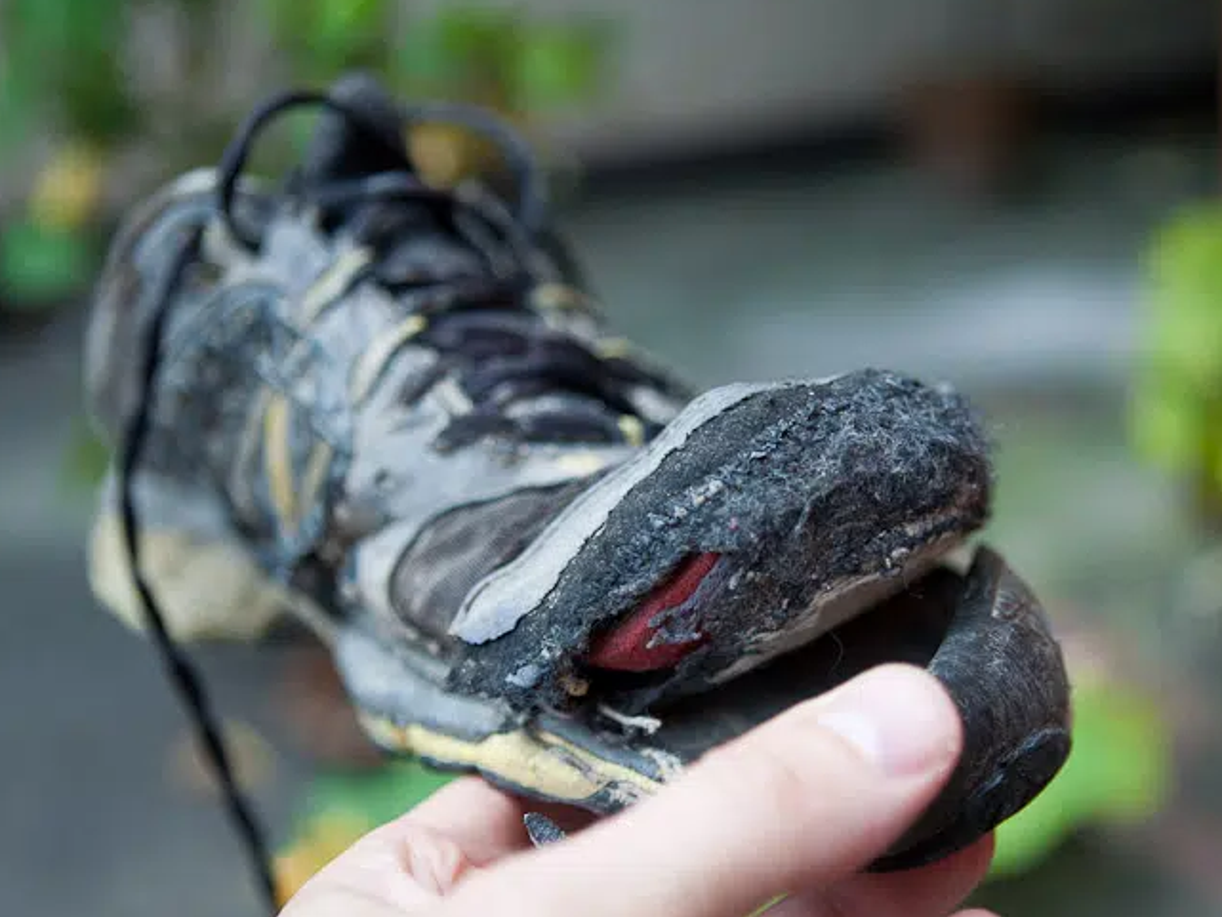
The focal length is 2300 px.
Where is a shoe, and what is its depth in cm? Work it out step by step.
Pixel: (529, 489)
Opposite edges: (94, 305), (1062, 717)
Span in the image = √((1062 − 94)² + (717 − 305)²) = 1052 px
Actual span ≈ 21.0 cm
Distance = focal length × actual span ÷ span in the image = 2300 × 21.0 ÷ 1052 = 45.9 cm
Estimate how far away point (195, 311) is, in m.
0.531
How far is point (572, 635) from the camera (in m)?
0.392
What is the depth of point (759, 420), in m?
0.389
